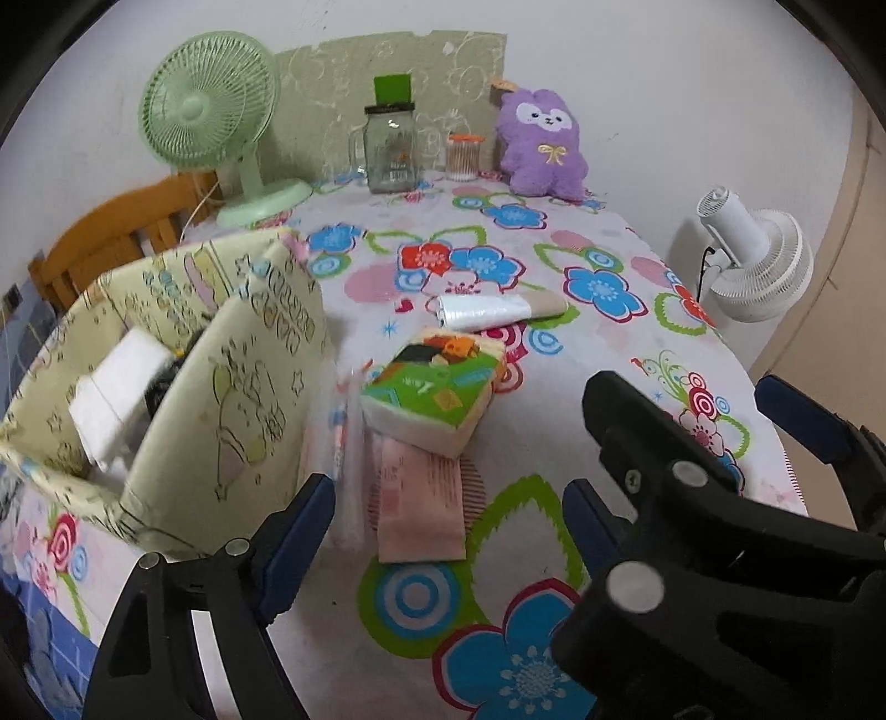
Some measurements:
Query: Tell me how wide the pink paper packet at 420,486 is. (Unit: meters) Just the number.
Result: 0.038
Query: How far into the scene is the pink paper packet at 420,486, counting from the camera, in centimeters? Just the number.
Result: 15.4
